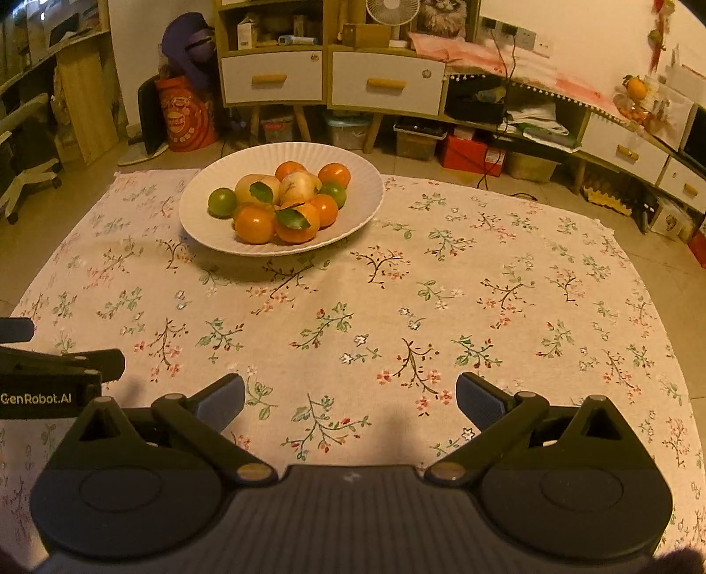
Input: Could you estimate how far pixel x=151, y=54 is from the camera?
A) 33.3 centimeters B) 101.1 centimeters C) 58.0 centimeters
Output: B
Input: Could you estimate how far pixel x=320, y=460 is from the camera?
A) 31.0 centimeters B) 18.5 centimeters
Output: B
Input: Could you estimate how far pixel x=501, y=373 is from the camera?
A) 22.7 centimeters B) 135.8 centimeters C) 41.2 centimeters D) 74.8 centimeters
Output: A
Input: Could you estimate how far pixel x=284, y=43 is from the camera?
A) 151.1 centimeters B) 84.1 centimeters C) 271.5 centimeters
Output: B
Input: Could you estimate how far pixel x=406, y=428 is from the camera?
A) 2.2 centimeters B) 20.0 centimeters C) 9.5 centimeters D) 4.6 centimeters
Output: B
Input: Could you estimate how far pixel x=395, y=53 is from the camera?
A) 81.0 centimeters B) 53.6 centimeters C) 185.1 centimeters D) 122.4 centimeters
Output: A
